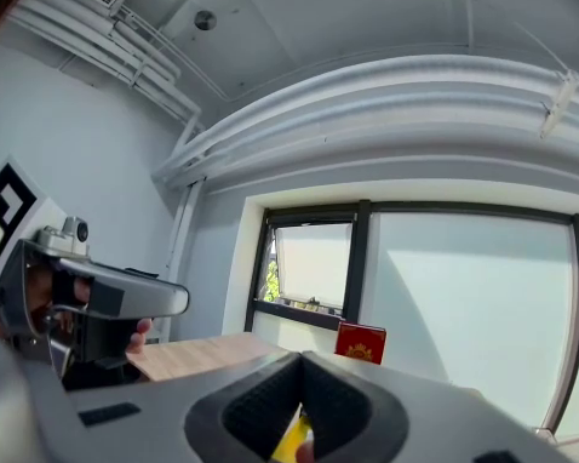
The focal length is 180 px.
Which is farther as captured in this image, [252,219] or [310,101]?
[252,219]

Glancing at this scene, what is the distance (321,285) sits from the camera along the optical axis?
1.447 m

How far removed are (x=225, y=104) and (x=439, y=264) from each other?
2.779 meters

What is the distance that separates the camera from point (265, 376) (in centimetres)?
6.6

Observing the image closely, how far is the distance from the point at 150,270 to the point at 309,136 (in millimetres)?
1944

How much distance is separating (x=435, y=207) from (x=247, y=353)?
1430 mm

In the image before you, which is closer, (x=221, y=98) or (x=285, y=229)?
(x=285, y=229)

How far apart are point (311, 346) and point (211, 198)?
1.767 meters

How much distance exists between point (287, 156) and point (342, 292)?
1.126 m

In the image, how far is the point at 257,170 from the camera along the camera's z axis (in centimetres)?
161.4

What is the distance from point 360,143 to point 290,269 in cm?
117.4

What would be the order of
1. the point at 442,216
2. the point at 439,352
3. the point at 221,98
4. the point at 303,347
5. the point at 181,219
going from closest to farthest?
1. the point at 439,352
2. the point at 442,216
3. the point at 303,347
4. the point at 181,219
5. the point at 221,98

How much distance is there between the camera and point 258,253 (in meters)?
1.626

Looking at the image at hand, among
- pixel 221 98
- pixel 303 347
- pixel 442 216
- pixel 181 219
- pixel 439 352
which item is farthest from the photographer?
pixel 221 98

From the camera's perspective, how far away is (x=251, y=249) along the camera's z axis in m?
1.582

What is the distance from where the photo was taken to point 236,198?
166.1cm

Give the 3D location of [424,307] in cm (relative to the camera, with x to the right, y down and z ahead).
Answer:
(84.5, 44.9, 89.6)

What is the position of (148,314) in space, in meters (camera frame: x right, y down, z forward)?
(-0.104, 0.056, 0.105)

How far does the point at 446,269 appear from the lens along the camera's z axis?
89.1 centimetres

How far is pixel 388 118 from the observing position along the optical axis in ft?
2.554

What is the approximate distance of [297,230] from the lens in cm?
166.5

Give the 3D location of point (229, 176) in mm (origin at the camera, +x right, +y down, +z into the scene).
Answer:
(-605, -566, 1809)

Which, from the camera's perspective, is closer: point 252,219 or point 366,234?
point 366,234
